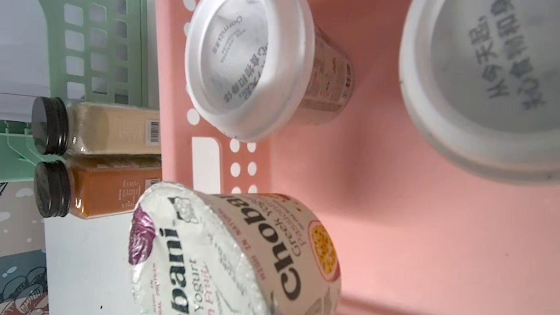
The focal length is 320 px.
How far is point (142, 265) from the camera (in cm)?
12.9
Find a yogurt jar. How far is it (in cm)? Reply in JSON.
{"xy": [268, 73], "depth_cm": 12.9}
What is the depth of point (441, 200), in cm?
16.3
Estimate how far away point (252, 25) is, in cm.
14.1
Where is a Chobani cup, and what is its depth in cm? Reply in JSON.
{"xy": [233, 261], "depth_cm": 9.3}
